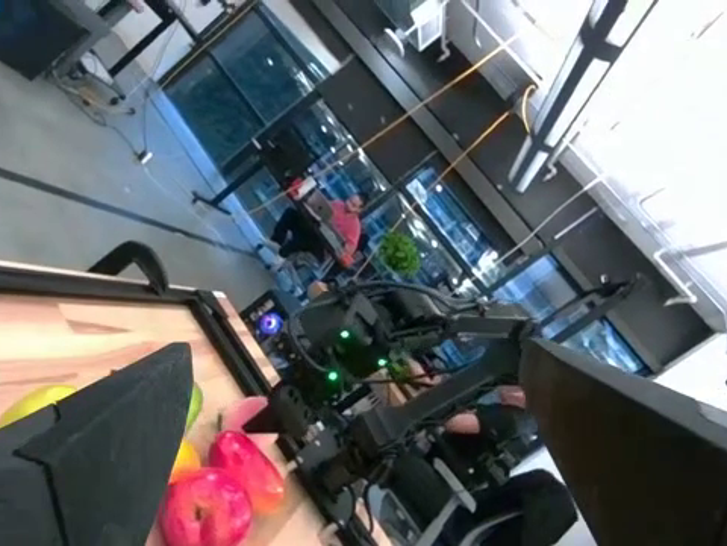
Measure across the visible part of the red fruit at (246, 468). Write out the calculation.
Real size: about 11.0 cm
Edges: (216, 436), (279, 504)
Size in pixels = sqrt((279 - 216)^2 + (504 - 436)^2) = 93 px
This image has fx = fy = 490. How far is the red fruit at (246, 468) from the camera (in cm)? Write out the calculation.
Depth = focal length * real size / size in pixels = 490 * 11.0 / 93 = 58.0 cm
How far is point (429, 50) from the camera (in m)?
4.530
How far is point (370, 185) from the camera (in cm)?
457.8
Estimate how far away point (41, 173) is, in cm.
251.2
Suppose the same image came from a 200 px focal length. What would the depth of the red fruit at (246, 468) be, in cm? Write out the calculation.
Depth = focal length * real size / size in pixels = 200 * 11.0 / 93 = 23.7 cm
